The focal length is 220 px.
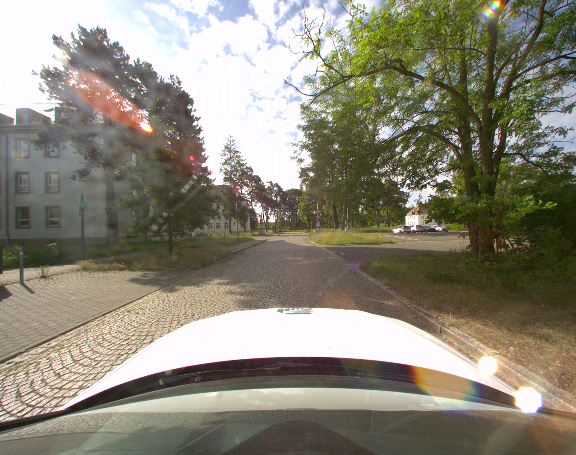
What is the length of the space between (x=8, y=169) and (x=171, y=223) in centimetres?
2568

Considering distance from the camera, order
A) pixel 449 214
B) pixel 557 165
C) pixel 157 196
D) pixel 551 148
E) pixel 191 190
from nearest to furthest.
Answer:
pixel 449 214 < pixel 551 148 < pixel 557 165 < pixel 157 196 < pixel 191 190

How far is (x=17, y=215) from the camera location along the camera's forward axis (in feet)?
71.2

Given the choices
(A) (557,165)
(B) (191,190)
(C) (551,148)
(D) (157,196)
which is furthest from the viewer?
(B) (191,190)

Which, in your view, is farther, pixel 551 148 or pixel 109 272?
pixel 109 272

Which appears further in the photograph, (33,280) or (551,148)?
(33,280)

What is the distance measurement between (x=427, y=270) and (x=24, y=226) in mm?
34634

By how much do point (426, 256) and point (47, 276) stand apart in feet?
45.9

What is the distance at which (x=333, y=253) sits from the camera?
12834 millimetres

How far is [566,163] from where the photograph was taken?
24.0 ft

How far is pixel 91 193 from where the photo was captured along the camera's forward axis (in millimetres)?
21688

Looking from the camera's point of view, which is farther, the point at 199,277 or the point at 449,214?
the point at 199,277

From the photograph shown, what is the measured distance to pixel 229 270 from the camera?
833 cm

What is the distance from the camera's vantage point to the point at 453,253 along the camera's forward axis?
348 inches

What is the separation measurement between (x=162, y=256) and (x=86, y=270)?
3.34 meters

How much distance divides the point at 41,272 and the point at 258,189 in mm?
51849

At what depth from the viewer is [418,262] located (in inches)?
295

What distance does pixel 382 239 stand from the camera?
756 inches

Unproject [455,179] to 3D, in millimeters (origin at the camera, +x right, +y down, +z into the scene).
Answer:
(5668, -1607, 7456)

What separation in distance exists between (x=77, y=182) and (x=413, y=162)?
97.7 ft

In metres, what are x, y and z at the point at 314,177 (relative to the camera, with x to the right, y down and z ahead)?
(0.98, -2.12, 9.53)

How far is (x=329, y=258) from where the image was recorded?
11.0 meters

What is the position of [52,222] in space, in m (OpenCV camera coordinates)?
(-24.72, -0.40, 22.21)
